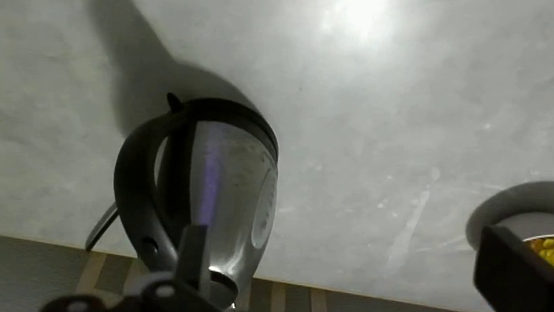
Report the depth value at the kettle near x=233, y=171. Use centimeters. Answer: 51.0 centimeters
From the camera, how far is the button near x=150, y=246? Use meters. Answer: 0.414 meters
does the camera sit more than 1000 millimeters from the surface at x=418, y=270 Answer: No
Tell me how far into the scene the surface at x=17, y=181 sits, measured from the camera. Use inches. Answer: 26.6 inches
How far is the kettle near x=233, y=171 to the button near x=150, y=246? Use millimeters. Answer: 130 millimeters
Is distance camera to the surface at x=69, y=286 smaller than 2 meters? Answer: Yes
